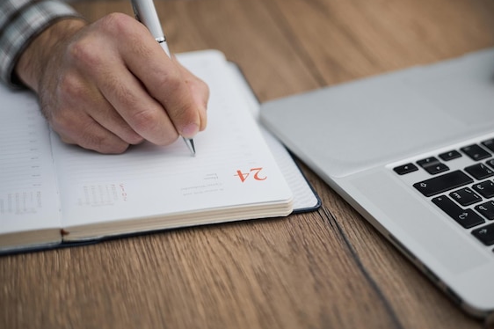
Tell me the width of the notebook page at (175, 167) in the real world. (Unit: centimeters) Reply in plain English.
The notebook page at (175, 167) is roughly 13.2 cm across.
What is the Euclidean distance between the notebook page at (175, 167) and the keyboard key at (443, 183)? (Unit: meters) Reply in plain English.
Measured point to point, the notebook page at (175, 167) and the keyboard key at (443, 183) are 0.169 m apart.
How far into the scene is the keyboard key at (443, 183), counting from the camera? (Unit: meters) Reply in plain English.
From the lens, the keyboard key at (443, 183) is about 0.540 m away.
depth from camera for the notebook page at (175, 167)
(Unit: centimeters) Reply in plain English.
The notebook page at (175, 167) lies at roughly 54.7 cm from the camera.
